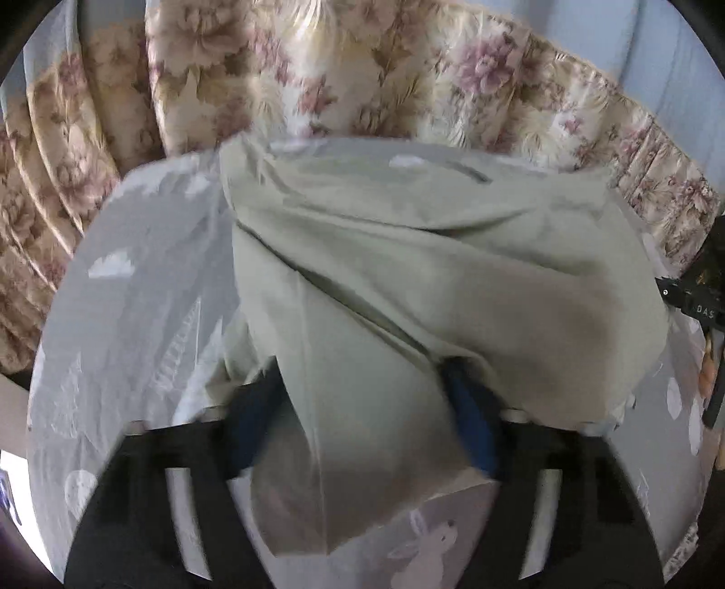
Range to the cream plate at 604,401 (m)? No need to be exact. no cream plate visible
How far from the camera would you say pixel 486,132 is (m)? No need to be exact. 0.39 metres
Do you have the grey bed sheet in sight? yes
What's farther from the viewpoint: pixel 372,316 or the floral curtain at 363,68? the floral curtain at 363,68
